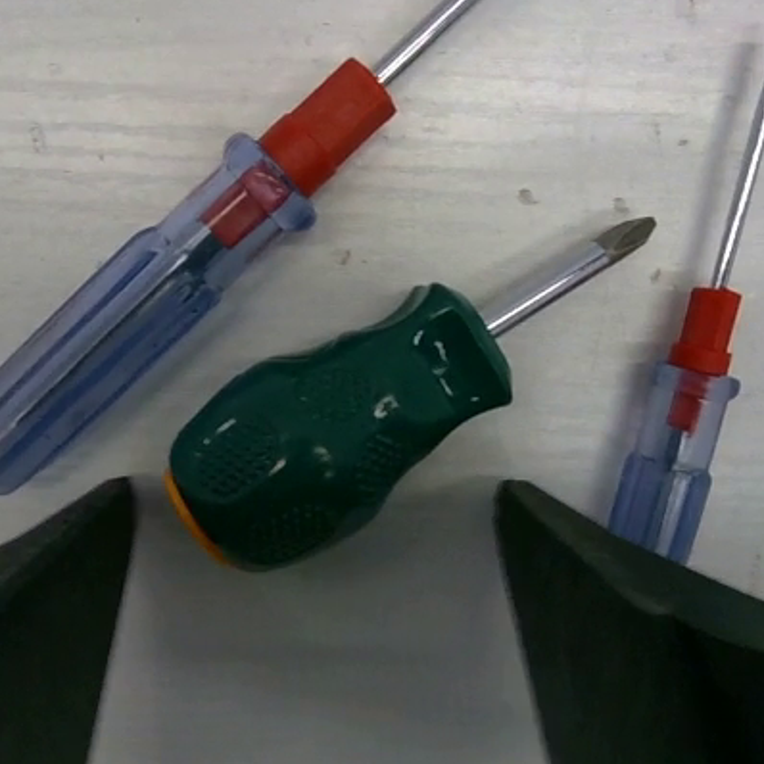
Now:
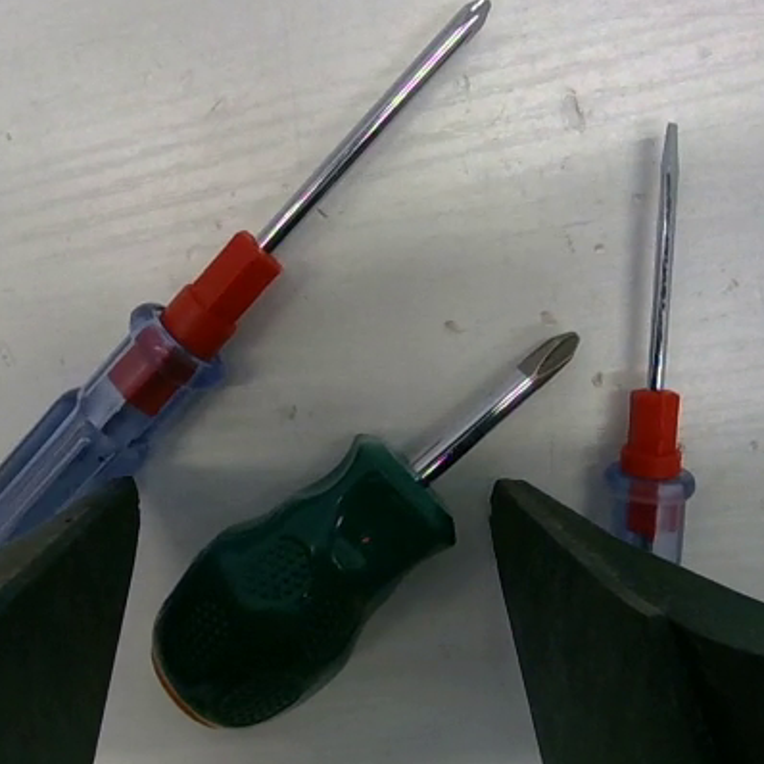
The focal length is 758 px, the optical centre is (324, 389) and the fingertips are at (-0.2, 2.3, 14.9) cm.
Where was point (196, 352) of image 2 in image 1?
[297, 185]
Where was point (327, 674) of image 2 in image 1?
[361, 519]
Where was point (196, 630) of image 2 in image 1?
[231, 449]
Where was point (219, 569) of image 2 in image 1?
[266, 388]
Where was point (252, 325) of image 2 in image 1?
[345, 169]
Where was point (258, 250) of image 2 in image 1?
[375, 82]
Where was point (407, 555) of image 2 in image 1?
[465, 404]
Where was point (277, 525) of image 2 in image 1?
[331, 356]
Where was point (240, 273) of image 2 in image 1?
[351, 105]
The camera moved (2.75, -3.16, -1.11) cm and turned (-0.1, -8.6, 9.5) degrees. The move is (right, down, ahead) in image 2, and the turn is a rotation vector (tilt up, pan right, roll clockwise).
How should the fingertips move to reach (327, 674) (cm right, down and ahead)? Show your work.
Same point in image 1: (361, 519)
Lens distortion: small
Corrected for the turn = (361, 519) rotated by (0.1, 8.6, -9.5) degrees = (498, 503)
Parallax in x = 498 - 327 = 171 px
Pixels from centre = 498 - 324 = 174 px
Depth = (focal length * move right - pixels from centre * move ahead) / parallax = (758 * 2.75 - 174 * (-1.11)) / 171 = (2084.5 - (-193.14)) / 171 = 2277.64 / 171 = 13.3 cm
Right of the camera = (x - centre x) * depth / focal length = (327 - 324) * 13.3 / 758 = 0.1 cm
Down from the camera = (y - centre y) * depth / focal length = (674 - 389) * 13.3 / 758 = 5.0 cm
From the fingertips = (right, down, depth) - fingertips = (0.1, 5.0, 13.3) - (-0.2, 2.3, 14.9) = (0.3, 2.7, -1.6) cm
Between the fingers? maybe
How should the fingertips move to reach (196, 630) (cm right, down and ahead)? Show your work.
Same point in image 1: (231, 449)
Lens distortion: small
Corrected for the turn = (231, 449) rotated by (0.1, 8.6, -9.5) degrees = (356, 452)
Parallax in y = 452 - 630 = -178 px
Pixels from centre = 452 - 389 = 63 px
Depth = (focal length * move down - pixels from centre * move ahead) / parallax = (758 * (-3.16) - 63 * (-1.11)) / (-178) = (-2395.28 - (-69.93)) / (-178) = -2325.35 / (-178) = 13.1 cm
Right of the camera = (x - centre x) * depth / focal length = (196 - 324) * 13.1 / 758 = -2.2 cm
Down from the camera = (y - centre y) * depth / focal length = (630 - 389) * 13.1 / 758 = 4.2 cm
From the fingertips = (right, down, depth) - fingertips = (-2.2, 4.2, 13.1) - (-0.2, 2.3, 14.9) = (-2.0, 1.9, -1.8) cm
Between the fingers? maybe
